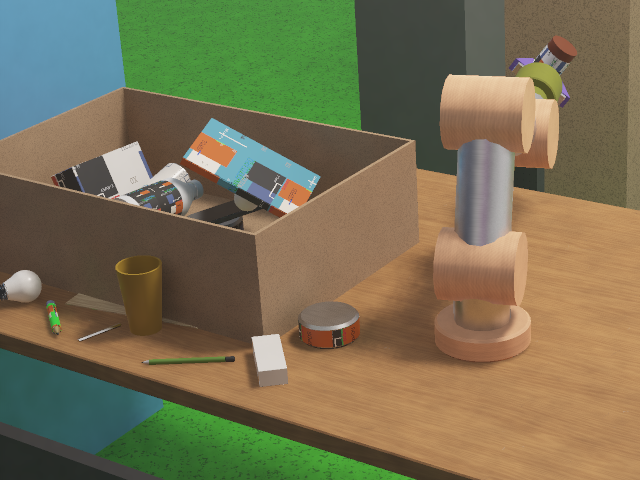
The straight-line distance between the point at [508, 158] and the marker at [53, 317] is 70 cm.
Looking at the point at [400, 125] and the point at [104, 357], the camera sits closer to the point at [104, 357].
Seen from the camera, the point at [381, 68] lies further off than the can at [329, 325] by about 139 cm.
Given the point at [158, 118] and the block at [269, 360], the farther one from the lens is the point at [158, 118].
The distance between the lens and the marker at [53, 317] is 226 cm.
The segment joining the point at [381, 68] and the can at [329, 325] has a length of 149 cm.
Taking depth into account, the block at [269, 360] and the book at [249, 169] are 41 cm apart.
